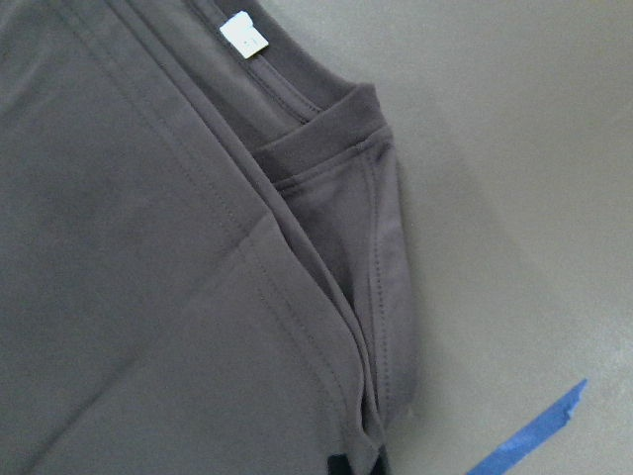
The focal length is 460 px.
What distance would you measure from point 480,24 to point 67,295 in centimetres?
22.4

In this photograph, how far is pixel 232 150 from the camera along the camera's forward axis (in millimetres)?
201

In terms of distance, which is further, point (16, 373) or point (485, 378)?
point (16, 373)

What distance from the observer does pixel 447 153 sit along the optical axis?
0.196 m

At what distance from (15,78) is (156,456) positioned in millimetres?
193

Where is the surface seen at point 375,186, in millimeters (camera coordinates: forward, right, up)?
(195, 25, 21)

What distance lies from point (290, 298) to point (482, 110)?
11.4 cm

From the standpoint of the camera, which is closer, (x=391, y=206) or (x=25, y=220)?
(x=391, y=206)

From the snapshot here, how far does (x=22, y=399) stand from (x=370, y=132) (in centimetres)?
20.9

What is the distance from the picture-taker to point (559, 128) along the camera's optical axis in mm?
192

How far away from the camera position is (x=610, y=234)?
19.1cm

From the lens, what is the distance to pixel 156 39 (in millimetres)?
208

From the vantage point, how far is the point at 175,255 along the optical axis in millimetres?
208

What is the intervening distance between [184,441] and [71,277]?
0.094m

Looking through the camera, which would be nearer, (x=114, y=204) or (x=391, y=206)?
(x=391, y=206)

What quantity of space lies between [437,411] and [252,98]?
0.159 m

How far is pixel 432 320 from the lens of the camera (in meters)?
0.198

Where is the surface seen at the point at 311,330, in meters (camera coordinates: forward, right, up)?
(0.189, -0.003, -0.039)

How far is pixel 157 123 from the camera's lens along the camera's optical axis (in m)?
0.208

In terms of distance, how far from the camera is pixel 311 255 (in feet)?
0.640

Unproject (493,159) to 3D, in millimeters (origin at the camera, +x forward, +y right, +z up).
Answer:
(194, 74, 32)
